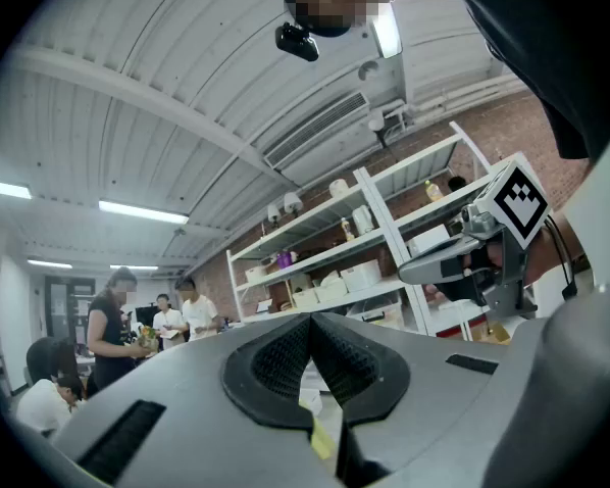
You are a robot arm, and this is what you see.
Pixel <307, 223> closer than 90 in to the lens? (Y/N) Y
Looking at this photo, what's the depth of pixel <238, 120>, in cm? It's roughly 134.5 cm from the lens.
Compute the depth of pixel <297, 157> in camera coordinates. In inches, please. 71.5 in.
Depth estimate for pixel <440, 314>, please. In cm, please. I'd say 103.8 cm.
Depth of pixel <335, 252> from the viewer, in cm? Estimated at 118.2 cm.
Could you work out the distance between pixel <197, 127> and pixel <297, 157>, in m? It comes to 1.202 m.
